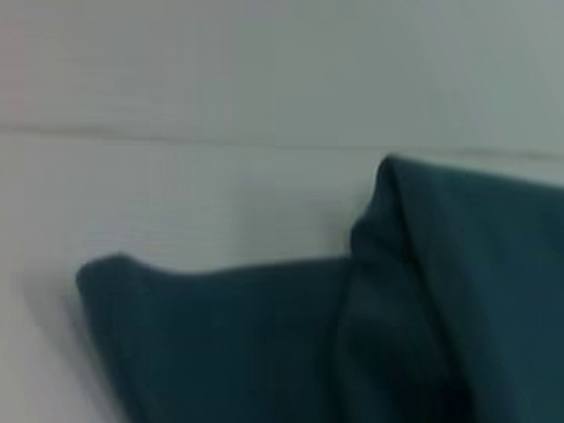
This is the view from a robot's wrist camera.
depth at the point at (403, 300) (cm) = 30.7
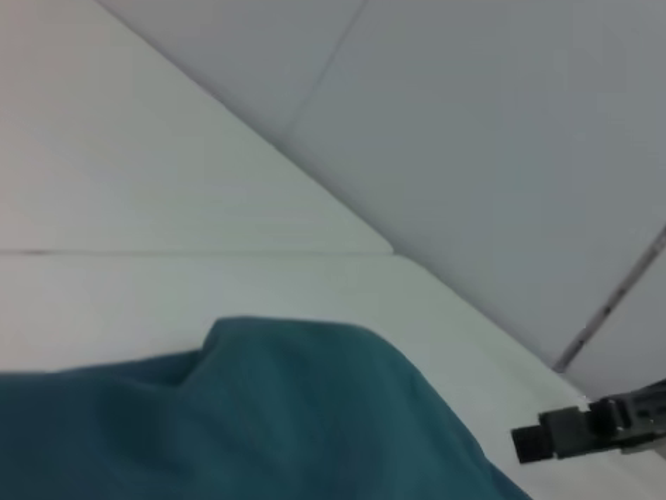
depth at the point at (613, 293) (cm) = 79.3
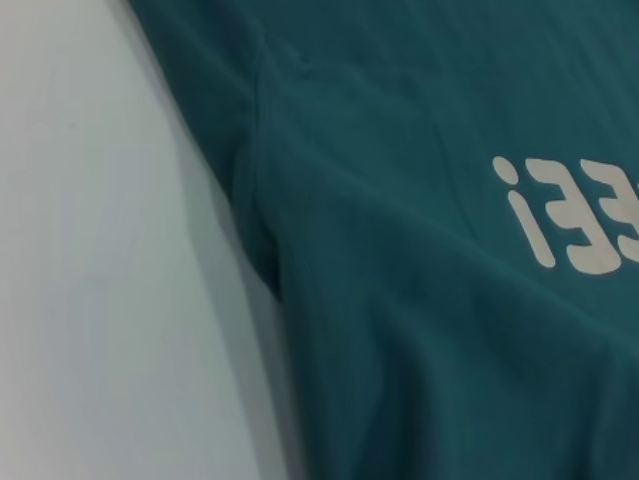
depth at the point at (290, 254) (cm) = 22.4
